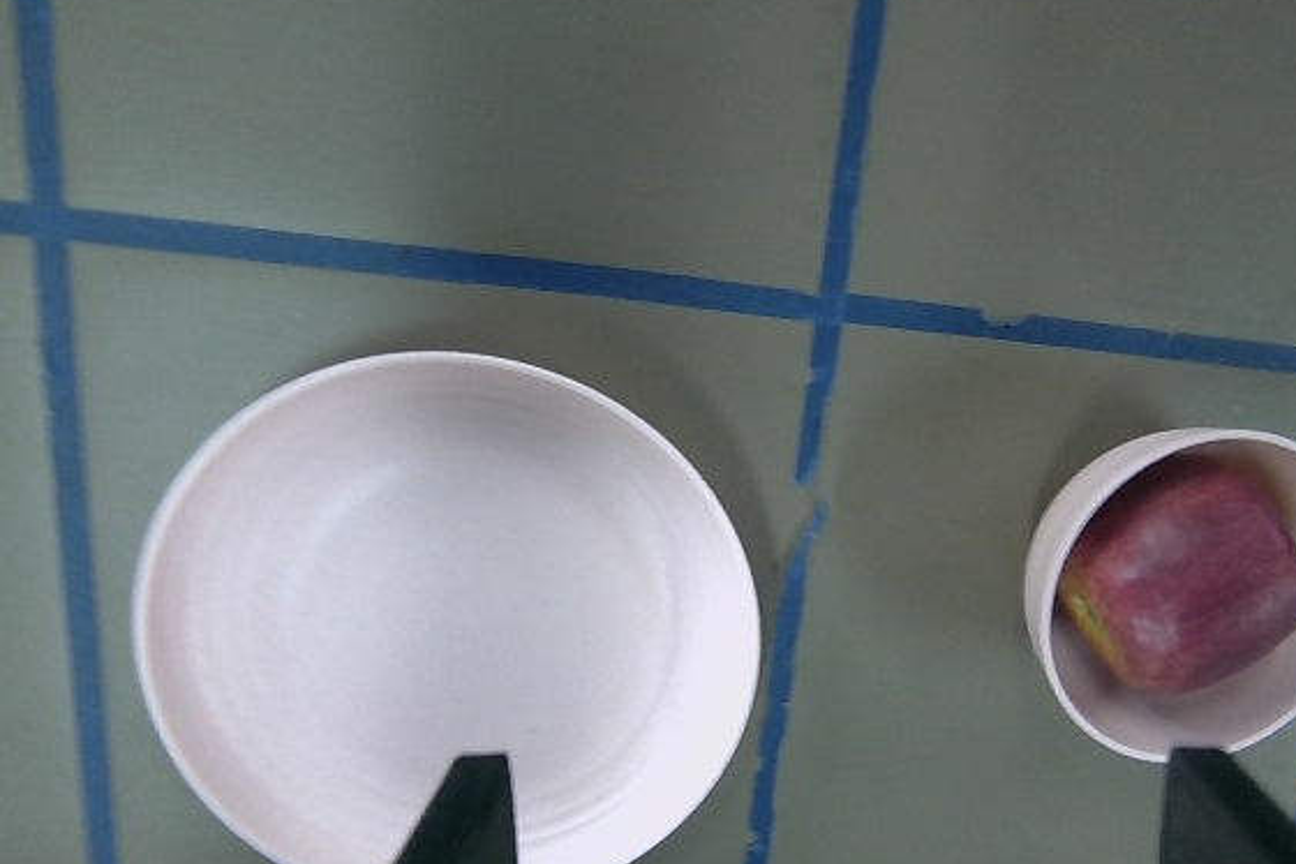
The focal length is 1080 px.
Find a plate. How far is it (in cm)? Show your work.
Pixel: (428, 555)
Edge pixels: (136, 594), (759, 652)
Apparent size = √((759 − 136)² + (652 − 594)²) = 626 px
Real size ≈ 19.7 cm
Distance = focal length × real size / apparent size = 1080 × 19.7 / 626 = 34.0 cm
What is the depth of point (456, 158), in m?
0.332
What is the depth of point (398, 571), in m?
0.365
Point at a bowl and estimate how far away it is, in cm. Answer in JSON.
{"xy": [1239, 710], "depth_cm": 39.3}
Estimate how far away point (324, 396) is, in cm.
32.7
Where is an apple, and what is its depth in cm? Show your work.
Pixel: (1183, 583)
Edge pixels: (1092, 644), (1278, 508)
Apparent size = √((1278 − 1092)² + (644 − 508)²) = 230 px
Real size ≈ 7.8 cm
Distance = focal length × real size / apparent size = 1080 × 7.8 / 230 = 36.6 cm
